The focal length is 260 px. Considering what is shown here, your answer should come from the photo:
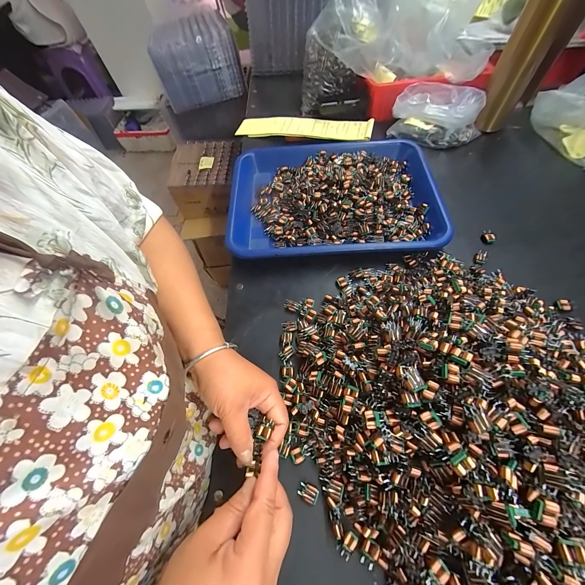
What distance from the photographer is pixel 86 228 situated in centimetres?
18.8

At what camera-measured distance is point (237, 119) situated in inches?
35.80

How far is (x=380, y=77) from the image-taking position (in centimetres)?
52.5

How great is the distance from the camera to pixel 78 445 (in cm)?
15.3

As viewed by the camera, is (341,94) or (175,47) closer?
(341,94)

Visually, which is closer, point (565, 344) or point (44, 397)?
point (44, 397)

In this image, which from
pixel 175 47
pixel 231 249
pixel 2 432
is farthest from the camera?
pixel 175 47

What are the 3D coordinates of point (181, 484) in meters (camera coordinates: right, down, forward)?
(-0.092, 0.160, 0.217)

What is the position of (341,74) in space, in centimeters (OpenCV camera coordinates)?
(10.1, -45.2, 54.1)

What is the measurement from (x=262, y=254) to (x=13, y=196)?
0.844 ft

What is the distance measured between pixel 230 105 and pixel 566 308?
1.026 metres

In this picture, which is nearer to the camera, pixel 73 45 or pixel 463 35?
pixel 463 35

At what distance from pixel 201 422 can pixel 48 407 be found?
6.18 inches

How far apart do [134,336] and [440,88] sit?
65.7cm

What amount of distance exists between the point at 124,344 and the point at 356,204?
0.358 metres

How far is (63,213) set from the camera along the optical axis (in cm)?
17.5

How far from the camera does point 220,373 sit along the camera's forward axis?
251 millimetres

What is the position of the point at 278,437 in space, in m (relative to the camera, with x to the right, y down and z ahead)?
(-0.014, 0.142, 0.255)

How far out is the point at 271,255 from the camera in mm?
381

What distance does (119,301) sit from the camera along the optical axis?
0.179m

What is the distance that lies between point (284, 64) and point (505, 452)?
0.899 m

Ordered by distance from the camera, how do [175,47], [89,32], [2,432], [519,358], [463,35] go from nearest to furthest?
[2,432] < [519,358] < [463,35] < [175,47] < [89,32]

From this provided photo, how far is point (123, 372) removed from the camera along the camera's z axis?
18.3cm
